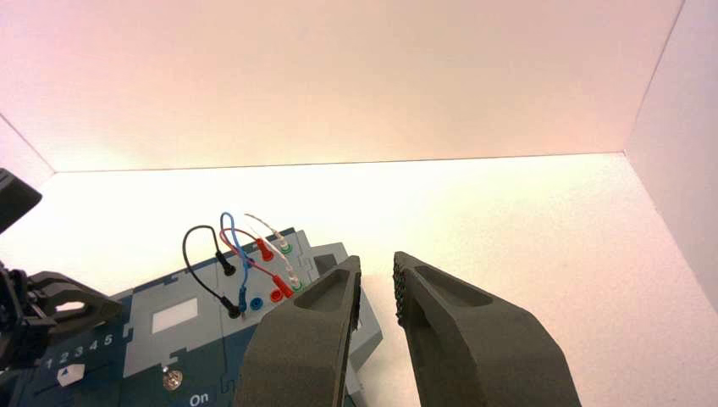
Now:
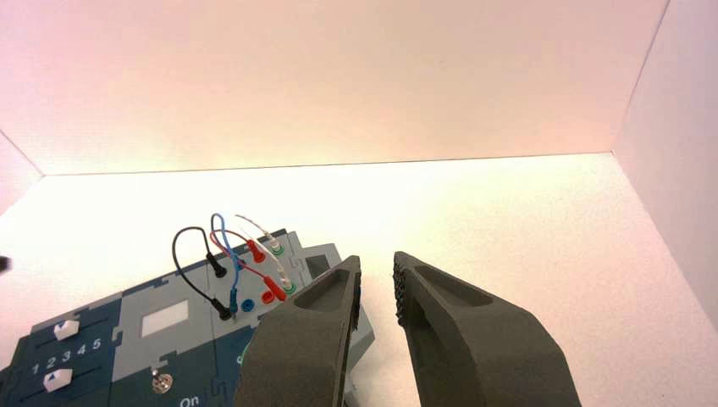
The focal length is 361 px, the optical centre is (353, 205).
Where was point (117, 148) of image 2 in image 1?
[127, 146]
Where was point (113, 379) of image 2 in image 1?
[125, 375]
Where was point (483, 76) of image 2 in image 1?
[493, 75]
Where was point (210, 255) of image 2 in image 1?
[219, 253]
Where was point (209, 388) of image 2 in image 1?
[218, 386]
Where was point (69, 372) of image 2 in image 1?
[81, 367]
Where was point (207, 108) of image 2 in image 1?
[216, 106]
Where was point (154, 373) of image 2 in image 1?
[165, 370]
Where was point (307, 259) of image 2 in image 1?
[315, 258]
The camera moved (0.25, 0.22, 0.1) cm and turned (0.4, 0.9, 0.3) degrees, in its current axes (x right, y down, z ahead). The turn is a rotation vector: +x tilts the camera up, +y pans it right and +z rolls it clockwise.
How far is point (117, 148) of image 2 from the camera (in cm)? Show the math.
Same point in image 1: (127, 146)
Lens distortion: small
With the camera's turn undone = (127, 146) rotated by (-0.4, -0.9, -0.3) degrees = (119, 149)
Parallax in x = 119 - 117 = 2 px, too small to triangulate
Depth ~ 68.6 cm
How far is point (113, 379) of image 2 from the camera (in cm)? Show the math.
Same point in image 1: (125, 375)
Lens distortion: small
With the camera's turn undone = (125, 375) rotated by (-0.4, -0.9, -0.3) degrees = (117, 381)
Parallax in x = 117 - 113 = 4 px, too small to triangulate
Depth ~ 33.6 cm
